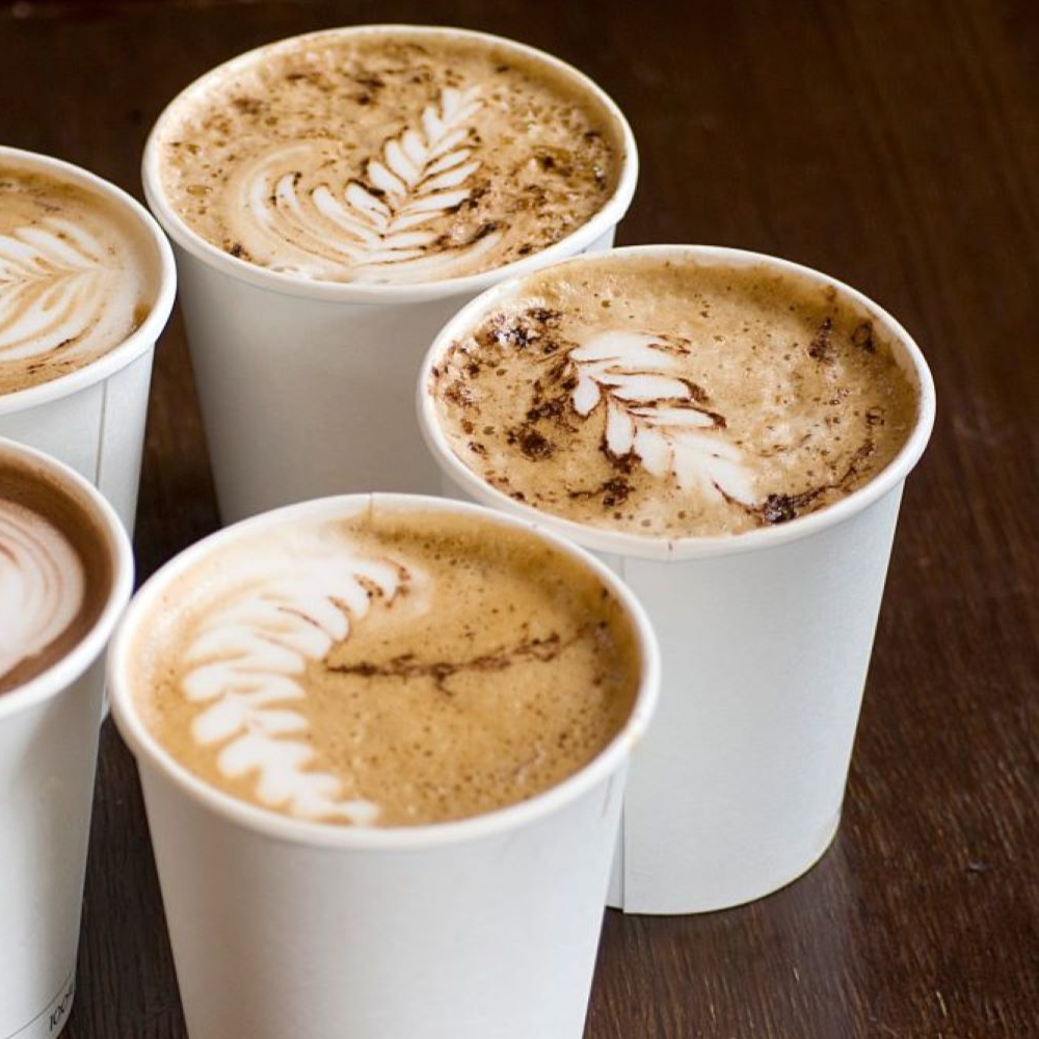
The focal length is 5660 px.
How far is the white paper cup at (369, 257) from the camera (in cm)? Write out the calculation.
Edges: (404, 24), (404, 492)
True size ≈ 8.5 cm
Size in the image = 492 - 24 = 468 px
Depth = focal length × true size / size in the image = 5660 × 8.5 / 468 = 102.8 cm
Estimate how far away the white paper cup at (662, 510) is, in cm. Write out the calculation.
Edges: (675, 245), (675, 916)
True size ≈ 11.5 cm
Size in the image = 916 - 245 = 671 px
Depth = focal length × true size / size in the image = 5660 × 11.5 / 671 = 97.0 cm
